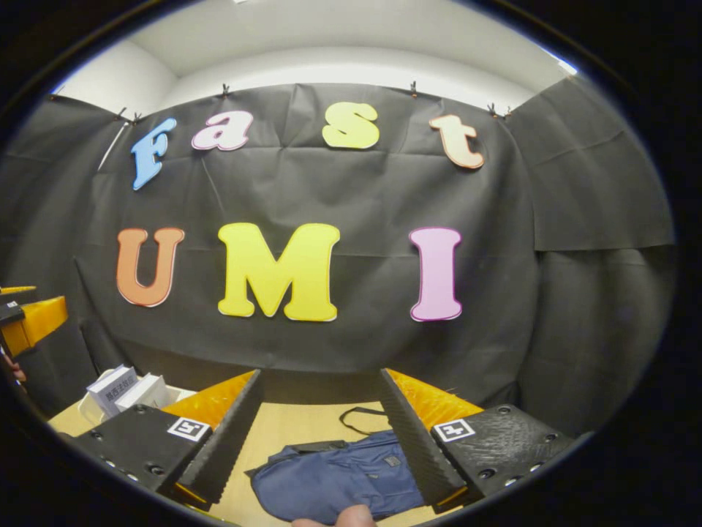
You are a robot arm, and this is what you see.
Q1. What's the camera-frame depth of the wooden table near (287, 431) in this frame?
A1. Approx. 486 millimetres

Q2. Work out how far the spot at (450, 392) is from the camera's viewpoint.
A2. Approx. 694 millimetres

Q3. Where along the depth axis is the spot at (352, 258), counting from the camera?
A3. Approx. 668 millimetres

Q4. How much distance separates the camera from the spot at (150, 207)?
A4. Approx. 585 millimetres

